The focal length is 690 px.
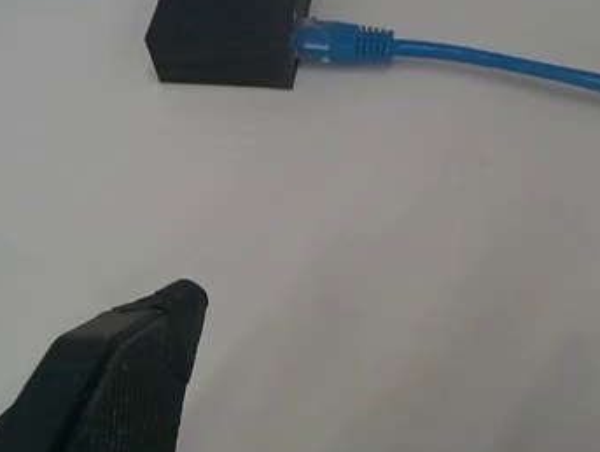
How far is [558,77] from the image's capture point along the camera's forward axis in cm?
20.4

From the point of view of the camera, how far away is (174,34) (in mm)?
222

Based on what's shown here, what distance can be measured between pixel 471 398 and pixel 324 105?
10.4cm

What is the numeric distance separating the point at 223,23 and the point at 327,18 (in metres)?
0.038

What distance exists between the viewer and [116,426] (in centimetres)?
7.4

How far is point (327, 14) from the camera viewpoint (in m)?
0.240

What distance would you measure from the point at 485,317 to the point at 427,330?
15 mm

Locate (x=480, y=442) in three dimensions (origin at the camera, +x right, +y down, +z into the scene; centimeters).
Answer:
(4.1, 4.9, 15.0)

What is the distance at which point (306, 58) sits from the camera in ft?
0.730

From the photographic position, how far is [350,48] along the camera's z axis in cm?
21.7

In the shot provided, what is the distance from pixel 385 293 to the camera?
0.178 m

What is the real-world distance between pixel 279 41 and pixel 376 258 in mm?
77

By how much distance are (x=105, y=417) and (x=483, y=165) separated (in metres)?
0.149

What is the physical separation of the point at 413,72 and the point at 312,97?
0.033 metres

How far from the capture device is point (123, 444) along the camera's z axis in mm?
75

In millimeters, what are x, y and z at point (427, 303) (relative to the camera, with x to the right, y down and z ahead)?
(33, 20, 175)

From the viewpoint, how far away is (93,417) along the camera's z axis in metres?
0.069

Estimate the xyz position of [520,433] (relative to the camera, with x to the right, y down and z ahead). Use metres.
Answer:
(0.049, 0.047, 0.148)
